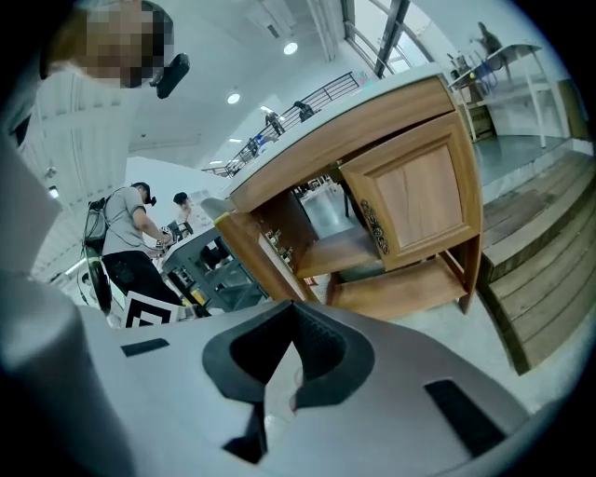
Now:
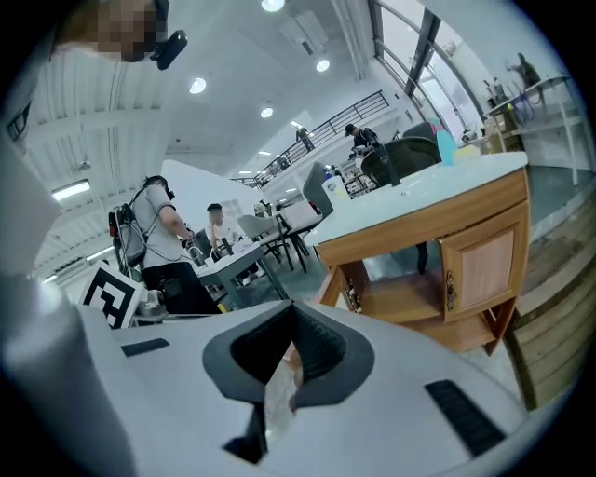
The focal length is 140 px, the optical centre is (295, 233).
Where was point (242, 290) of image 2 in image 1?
[210, 274]
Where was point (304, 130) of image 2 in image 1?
[273, 115]
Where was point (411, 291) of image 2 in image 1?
[349, 242]
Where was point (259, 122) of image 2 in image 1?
[226, 109]
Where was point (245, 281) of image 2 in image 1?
[217, 267]
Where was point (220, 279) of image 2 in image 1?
[180, 260]
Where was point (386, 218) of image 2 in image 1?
[278, 151]
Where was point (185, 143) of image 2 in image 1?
[151, 138]
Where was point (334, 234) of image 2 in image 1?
[241, 179]
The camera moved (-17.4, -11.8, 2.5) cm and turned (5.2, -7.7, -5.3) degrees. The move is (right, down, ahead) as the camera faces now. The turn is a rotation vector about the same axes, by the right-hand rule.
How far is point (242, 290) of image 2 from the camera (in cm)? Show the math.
Same point in image 1: (210, 274)
Lens distortion: too large to triangulate
Depth ~ 123.9 cm
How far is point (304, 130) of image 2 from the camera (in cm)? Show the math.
Same point in image 1: (273, 115)
Lens distortion: too large to triangulate
Depth ~ 568.6 cm
